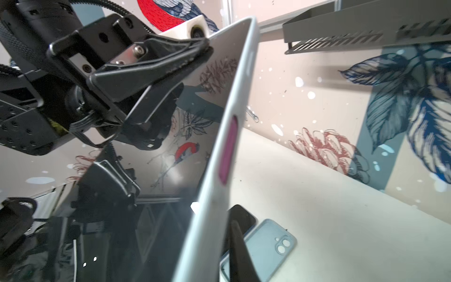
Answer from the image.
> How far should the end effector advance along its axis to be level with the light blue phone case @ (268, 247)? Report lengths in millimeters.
134 mm
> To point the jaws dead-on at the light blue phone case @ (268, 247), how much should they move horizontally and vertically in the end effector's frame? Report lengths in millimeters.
right: 92 mm and down: 245 mm
